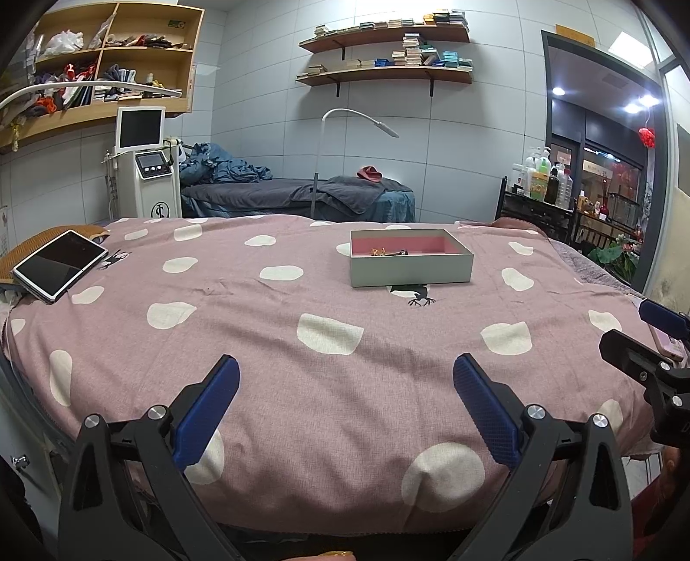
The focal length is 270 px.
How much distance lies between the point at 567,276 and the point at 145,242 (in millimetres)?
945

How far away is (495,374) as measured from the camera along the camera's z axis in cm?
20.8

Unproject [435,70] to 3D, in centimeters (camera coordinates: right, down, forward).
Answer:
(51.2, -119.4, 110.1)

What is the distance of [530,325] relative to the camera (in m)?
0.269

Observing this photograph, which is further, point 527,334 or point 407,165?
point 407,165

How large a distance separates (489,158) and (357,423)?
5.308 ft

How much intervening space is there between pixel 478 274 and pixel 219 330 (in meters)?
0.414

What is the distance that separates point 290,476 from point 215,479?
6.0cm

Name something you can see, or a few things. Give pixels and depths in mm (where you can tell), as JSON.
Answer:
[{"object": "tablet", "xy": [59, 264]}, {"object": "spotted pink bedspread", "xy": [302, 381], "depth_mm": 221}, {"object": "bottle cart", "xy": [537, 199], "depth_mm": 872}, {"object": "shallow grey box", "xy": [411, 268], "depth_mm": 400}, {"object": "white machine", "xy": [146, 173], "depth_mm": 1055}, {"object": "floor lamp", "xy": [314, 188], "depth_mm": 1009}]

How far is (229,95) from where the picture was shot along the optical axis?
210.8 cm

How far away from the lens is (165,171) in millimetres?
1183

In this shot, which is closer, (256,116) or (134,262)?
(134,262)

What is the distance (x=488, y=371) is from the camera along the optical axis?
21.3 cm

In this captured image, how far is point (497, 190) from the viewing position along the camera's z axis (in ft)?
4.378

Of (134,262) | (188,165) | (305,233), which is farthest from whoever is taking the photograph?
(188,165)

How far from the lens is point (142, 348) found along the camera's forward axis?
21.9cm

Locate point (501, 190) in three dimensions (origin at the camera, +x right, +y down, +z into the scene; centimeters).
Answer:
(67.4, -38.6, 96.3)

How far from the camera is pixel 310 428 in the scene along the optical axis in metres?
0.182
